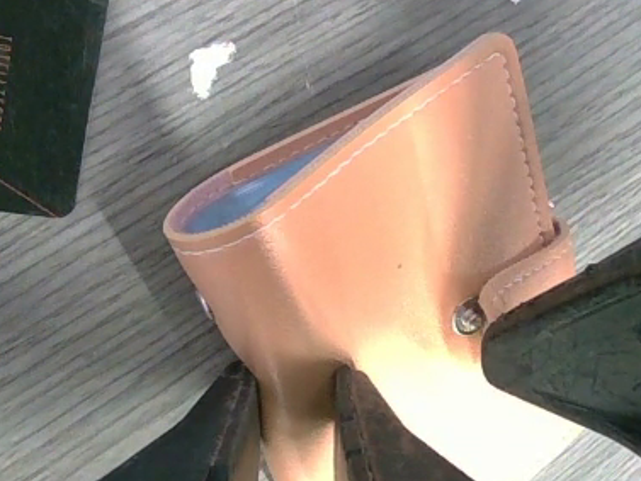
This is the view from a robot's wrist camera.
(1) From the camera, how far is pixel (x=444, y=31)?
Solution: Roughly 15.1 centimeters from the viewpoint.
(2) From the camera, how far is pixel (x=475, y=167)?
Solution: Roughly 14.1 centimeters from the viewpoint.
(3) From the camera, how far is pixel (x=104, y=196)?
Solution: Roughly 12.8 centimeters from the viewpoint.
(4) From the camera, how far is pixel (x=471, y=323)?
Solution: Roughly 15.0 centimeters from the viewpoint.
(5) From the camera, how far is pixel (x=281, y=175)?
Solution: Roughly 13.1 centimeters from the viewpoint.
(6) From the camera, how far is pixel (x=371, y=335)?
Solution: Roughly 13.8 centimeters from the viewpoint.
